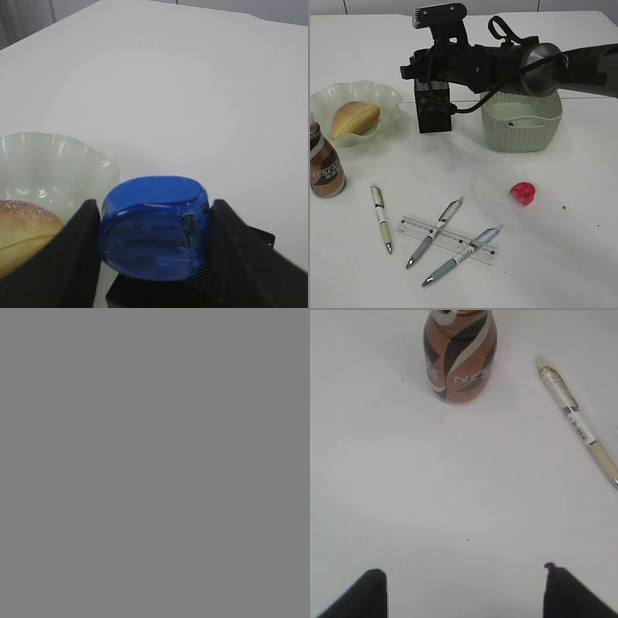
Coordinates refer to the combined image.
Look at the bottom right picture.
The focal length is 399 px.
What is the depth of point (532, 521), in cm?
36.8
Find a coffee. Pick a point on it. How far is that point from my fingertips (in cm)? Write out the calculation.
Where the fingertips would meet: pixel (466, 597), depth ≈ 12.0 cm
Coffee: pixel (460, 353), depth ≈ 28.3 cm
Ahead = object depth − fingertip depth = 28.3 − 12.0 = 16.3 cm
Right of the fingertips ≈ -0.2 cm
Down from the fingertips ≈ -13.0 cm
Straight-line distance = √(ahead² + right² + down²) = √(16.3² + (-0.2)² + (-13.0)²) = 20.9 cm
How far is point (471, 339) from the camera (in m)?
0.272
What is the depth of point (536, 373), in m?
0.383
